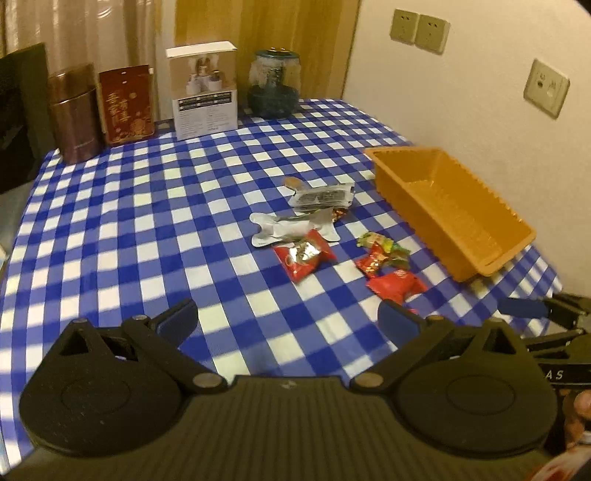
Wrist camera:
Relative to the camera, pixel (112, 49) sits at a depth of 932 mm.
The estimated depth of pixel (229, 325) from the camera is 263 mm.
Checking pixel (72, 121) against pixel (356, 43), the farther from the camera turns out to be pixel (356, 43).
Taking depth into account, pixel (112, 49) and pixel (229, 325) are 1466 mm apart.
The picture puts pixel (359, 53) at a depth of 681 mm.
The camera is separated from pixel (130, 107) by 449 mm.
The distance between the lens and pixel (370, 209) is 419 mm.
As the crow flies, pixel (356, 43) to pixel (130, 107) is 657 mm.
